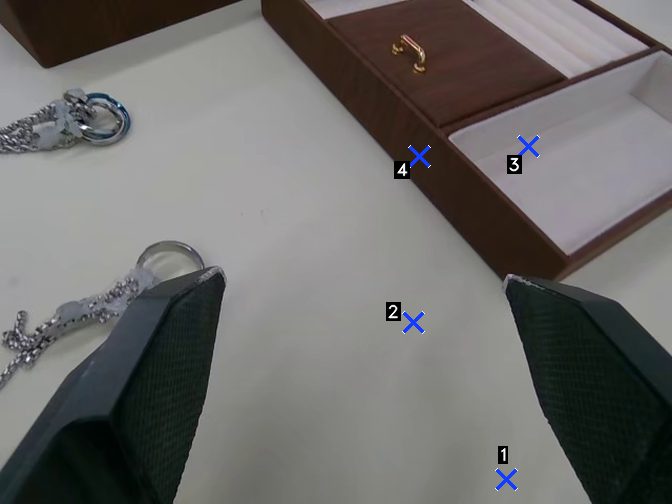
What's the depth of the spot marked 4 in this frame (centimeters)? 16.1 centimeters
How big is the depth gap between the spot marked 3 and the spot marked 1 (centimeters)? 8.8 centimeters
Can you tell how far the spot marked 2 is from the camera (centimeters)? 13.7 centimeters
